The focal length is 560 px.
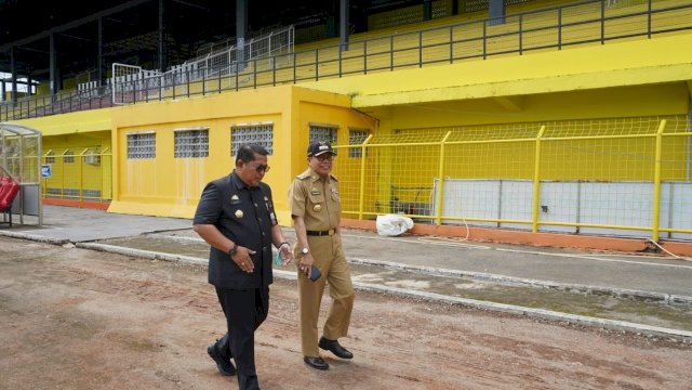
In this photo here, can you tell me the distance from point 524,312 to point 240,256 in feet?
11.7

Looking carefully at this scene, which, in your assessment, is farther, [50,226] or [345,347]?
[50,226]

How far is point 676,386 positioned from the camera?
13.1 feet

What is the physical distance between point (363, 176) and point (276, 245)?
8.91 meters

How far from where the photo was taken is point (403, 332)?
5277mm

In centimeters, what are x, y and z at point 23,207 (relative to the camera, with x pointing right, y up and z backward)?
(-800, -31, -1386)

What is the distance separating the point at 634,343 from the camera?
4.96m

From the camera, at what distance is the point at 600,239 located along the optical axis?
9.91m

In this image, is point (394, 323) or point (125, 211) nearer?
point (394, 323)

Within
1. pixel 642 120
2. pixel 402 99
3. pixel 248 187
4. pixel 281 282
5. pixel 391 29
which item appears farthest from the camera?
pixel 391 29

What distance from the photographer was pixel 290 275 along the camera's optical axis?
7648 millimetres

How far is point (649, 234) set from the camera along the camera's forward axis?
32.4 ft

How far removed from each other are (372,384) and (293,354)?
868 mm

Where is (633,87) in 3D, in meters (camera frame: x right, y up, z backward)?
(5.74, 2.15, -11.17)

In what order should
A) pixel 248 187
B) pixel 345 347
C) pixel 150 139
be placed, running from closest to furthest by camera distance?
pixel 248 187
pixel 345 347
pixel 150 139

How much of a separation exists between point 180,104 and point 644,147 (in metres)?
11.6

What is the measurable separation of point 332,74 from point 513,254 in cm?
1023

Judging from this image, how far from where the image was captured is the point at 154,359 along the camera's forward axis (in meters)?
4.46

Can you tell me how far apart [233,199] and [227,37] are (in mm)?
32707

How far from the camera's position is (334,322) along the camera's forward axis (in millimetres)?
4395

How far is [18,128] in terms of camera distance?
1373 cm

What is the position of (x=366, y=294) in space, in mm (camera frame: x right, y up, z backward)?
(245, -1210, -6840)

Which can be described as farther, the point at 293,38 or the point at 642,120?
the point at 293,38
